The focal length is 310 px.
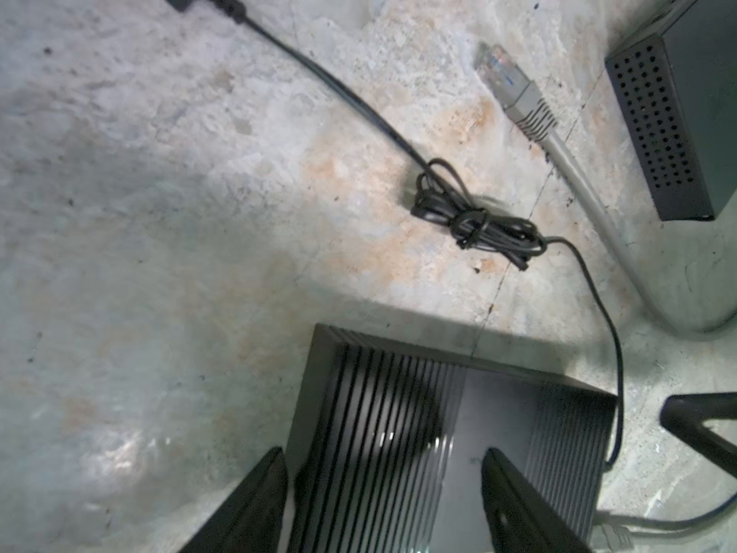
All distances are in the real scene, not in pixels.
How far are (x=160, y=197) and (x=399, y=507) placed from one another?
0.386ft

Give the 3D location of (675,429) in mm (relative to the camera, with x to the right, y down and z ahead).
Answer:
(135, 63, 127)

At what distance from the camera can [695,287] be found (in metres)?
0.21

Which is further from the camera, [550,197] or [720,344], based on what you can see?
[720,344]

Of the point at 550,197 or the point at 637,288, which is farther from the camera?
the point at 637,288

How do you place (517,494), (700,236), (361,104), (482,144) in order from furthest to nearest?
(700,236) → (482,144) → (361,104) → (517,494)

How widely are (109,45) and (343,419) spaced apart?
12.0cm

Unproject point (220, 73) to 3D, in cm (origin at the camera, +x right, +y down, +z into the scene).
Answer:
(-4.6, -6.0, 10.2)

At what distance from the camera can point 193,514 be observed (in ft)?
0.34

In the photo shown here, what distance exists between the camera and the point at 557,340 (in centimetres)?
15.9

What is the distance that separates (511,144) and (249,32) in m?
0.11

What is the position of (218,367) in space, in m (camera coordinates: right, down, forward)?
(-0.049, 0.028, 0.104)

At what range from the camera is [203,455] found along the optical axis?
4.07 inches

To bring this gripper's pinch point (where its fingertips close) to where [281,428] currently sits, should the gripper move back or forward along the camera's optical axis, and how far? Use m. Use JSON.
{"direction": "forward", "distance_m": 0.019}

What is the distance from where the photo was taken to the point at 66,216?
0.296 feet

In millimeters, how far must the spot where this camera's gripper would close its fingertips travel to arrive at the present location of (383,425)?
10

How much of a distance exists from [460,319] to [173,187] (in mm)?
117

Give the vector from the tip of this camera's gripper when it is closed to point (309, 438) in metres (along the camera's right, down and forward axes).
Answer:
(-0.021, -0.009, -0.002)

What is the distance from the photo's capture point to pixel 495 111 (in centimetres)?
14.0

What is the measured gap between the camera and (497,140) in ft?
0.46

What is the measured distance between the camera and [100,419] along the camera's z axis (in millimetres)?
94

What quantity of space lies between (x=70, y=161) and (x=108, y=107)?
18mm

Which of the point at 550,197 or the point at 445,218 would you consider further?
the point at 550,197

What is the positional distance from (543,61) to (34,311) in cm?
21.5

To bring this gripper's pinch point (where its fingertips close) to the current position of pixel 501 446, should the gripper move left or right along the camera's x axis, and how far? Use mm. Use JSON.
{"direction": "right", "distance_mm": 47}

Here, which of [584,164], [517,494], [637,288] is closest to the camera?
[517,494]

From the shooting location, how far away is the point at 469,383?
10.7 centimetres
